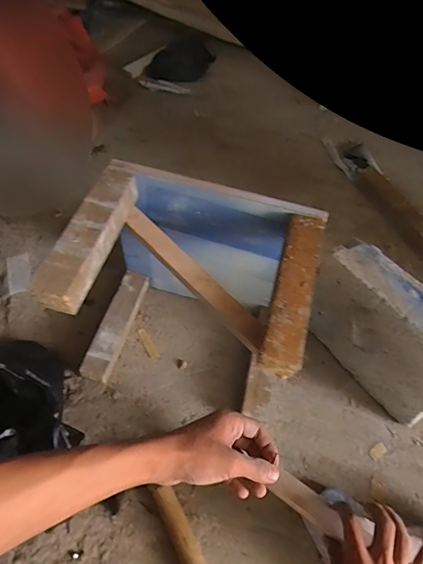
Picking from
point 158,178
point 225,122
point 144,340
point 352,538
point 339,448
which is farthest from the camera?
point 225,122

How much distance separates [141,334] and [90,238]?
10.89 inches

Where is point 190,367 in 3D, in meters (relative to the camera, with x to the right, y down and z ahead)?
(-0.036, 0.145, 0.640)

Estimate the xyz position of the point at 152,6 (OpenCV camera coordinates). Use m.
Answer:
(-0.221, -1.027, 1.398)

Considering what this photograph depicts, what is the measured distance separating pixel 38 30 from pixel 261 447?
1241mm

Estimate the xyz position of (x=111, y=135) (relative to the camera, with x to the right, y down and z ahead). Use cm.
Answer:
(-25.3, -37.0, 95.2)

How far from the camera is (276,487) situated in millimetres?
476

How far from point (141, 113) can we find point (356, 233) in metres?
0.644

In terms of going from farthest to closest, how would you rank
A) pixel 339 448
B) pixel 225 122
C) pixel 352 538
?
1. pixel 225 122
2. pixel 339 448
3. pixel 352 538

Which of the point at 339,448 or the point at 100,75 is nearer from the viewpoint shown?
the point at 339,448

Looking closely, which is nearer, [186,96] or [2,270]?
[2,270]

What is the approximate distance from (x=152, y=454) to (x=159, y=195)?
326mm

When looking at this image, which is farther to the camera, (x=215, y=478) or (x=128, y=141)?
(x=128, y=141)

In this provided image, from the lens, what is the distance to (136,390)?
2.020 ft

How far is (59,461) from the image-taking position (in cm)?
30.3

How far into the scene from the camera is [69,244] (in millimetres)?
421

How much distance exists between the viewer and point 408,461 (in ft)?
1.912

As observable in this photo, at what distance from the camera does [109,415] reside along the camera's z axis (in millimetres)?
595

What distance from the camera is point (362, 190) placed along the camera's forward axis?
88.1cm

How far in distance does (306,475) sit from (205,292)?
33.5cm

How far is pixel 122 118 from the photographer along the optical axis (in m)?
0.982

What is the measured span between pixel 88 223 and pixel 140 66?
2.888 ft

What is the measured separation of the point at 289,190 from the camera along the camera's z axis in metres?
0.880
